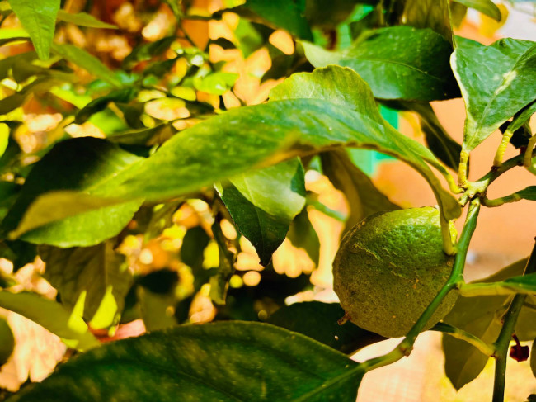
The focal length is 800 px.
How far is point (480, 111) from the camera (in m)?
0.338
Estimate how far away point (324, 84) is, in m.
0.319
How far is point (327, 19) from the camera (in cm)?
48.8
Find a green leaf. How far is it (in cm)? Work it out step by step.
Location: (397, 66)
Edges: (304, 48), (451, 71)
Size in the image = √((451 - 304)² + (71 - 48)²) = 149 px
Actual size ≈ 7.2 cm
Distance from the camera = focal length × actual size / size in the image = 800 × 7.2 / 149 = 38.7 cm
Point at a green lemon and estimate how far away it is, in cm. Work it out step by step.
Location: (392, 270)
Edges: (366, 328), (425, 207)
Size in the image = √((425 - 366)² + (328 - 207)²) = 135 px
Actual size ≈ 5.5 cm
Distance from the camera = focal length × actual size / size in the image = 800 × 5.5 / 135 = 32.6 cm
